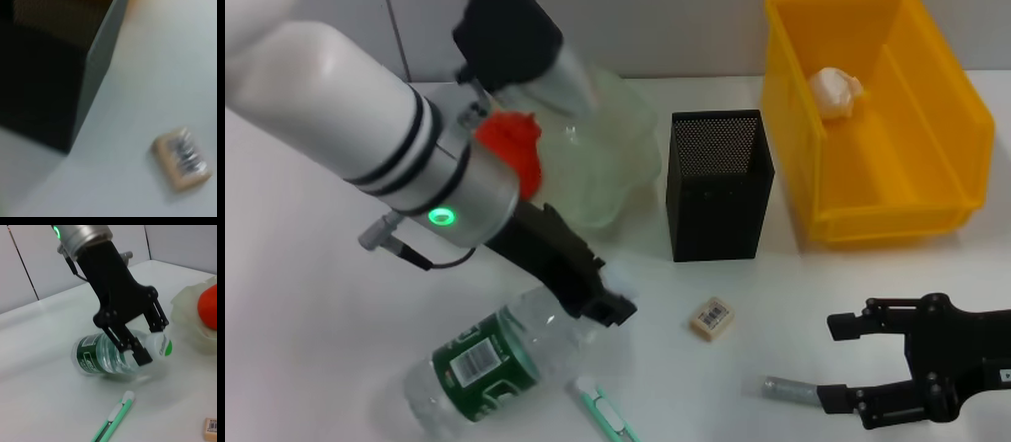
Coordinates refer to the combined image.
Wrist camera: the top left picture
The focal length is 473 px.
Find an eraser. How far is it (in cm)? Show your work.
Position in the image: (183, 159)
Edge pixels: (165, 133), (194, 186)
Apparent span = sqrt((194 - 165)**2 + (186 - 133)**2) = 60 px
Physical span ~ 3.4 cm
Distance = focal length * physical span / apparent span = 473 * 3.4 / 60 = 26.8 cm
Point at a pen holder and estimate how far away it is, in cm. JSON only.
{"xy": [31, 48], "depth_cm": 20.0}
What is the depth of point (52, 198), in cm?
26.7
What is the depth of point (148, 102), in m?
0.30
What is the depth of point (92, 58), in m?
0.20
